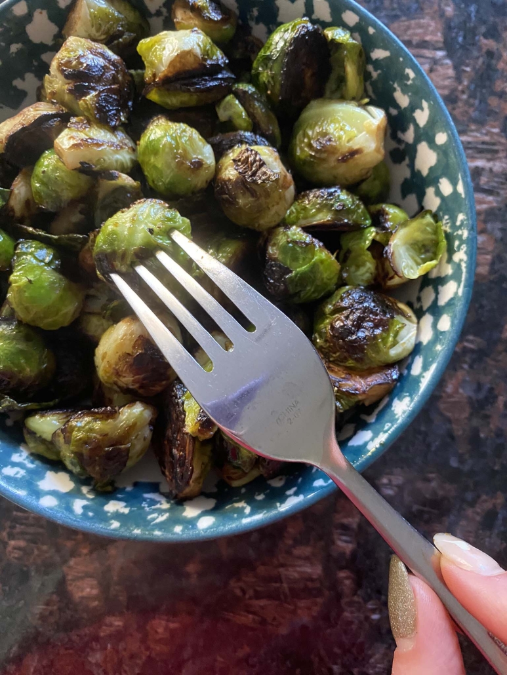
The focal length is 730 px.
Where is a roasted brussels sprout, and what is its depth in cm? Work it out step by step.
Position in the image: (105, 440)
Opposite edges: (62, 459), (155, 417)
Size in the image = √((155 − 62)² + (459 − 417)²) = 102 px
Physical size ≈ 2.8 cm
Distance = focal length × physical size ÷ size in the image = 730 × 2.8 ÷ 102 = 20.0 cm
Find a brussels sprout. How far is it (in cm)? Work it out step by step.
Position in the image: (182, 446)
Opposite edges: (176, 380), (188, 497)
Size in the image = √((188 − 176)² + (497 − 380)²) = 118 px
Physical size ≈ 3.3 cm
Distance = focal length × physical size ÷ size in the image = 730 × 3.3 ÷ 118 = 20.4 cm
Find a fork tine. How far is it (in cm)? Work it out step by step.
Position in the image: (183, 315)
Opposite edges: (137, 265), (223, 360)
Size in the image = √((223 − 137)² + (360 − 265)²) = 128 px
Physical size ≈ 3.3 cm
Distance = focal length × physical size ÷ size in the image = 730 × 3.3 ÷ 128 = 18.8 cm
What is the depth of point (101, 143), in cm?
20.2
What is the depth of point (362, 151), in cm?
20.5
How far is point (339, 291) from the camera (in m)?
0.20
